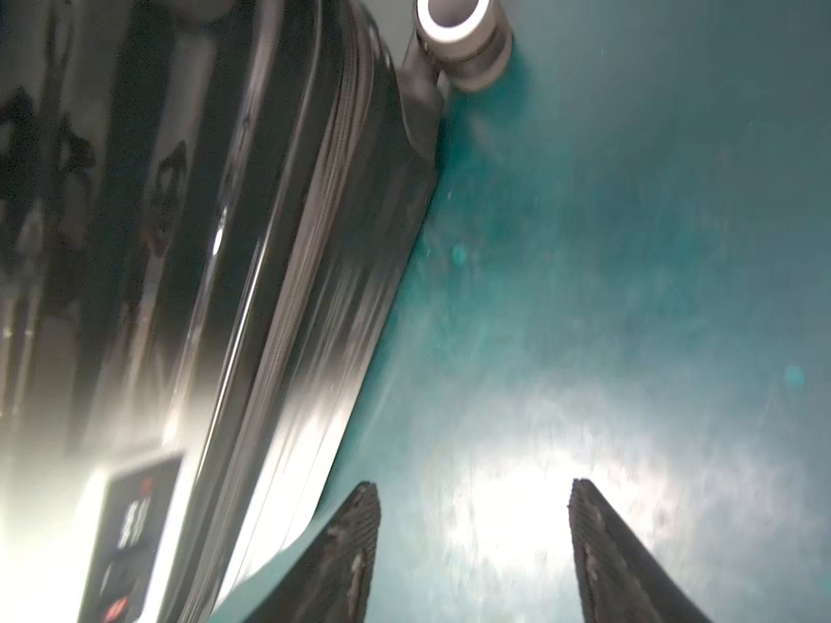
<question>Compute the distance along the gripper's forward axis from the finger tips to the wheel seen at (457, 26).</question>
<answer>Around 196mm</answer>
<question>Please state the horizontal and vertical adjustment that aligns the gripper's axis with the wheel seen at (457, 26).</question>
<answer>Left by 2mm and up by 136mm</answer>
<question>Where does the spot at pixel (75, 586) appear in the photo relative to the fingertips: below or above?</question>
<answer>Below</answer>
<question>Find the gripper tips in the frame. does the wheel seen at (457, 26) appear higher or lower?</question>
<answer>Higher</answer>
